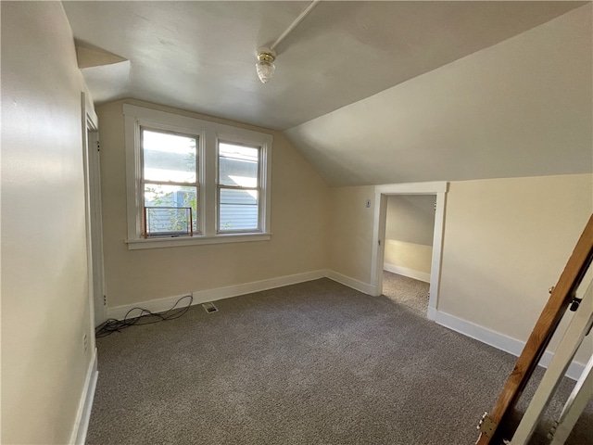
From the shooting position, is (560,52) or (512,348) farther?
(512,348)

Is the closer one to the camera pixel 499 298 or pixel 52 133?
pixel 52 133

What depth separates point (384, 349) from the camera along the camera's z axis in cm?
238

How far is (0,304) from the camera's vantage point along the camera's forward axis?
0.65 metres

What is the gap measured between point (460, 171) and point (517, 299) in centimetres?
136

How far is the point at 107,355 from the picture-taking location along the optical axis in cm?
216

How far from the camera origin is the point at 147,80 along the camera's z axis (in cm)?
220

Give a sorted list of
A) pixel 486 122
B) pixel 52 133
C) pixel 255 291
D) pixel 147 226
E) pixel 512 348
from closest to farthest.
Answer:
pixel 52 133, pixel 486 122, pixel 512 348, pixel 147 226, pixel 255 291

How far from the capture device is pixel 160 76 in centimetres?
211

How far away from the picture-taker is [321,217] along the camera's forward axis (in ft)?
14.6

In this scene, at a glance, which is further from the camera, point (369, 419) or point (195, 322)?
point (195, 322)

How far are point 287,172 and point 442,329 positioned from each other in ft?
9.44

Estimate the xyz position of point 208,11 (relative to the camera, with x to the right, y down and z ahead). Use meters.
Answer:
(-0.47, -1.13, 1.34)

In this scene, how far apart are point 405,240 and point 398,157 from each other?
248 centimetres

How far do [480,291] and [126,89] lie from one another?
13.4 ft

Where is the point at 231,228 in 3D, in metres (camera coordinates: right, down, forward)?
(-0.93, 0.09, 3.57)

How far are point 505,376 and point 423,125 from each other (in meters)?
2.24

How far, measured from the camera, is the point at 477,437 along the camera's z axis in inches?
59.8

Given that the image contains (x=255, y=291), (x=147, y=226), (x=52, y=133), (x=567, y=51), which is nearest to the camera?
(x=52, y=133)

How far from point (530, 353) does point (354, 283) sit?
2.98 meters

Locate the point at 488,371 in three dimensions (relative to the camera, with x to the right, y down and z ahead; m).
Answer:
(1.63, 1.26, 2.12)

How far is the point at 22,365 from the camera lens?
0.78 metres

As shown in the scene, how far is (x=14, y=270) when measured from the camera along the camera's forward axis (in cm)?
75
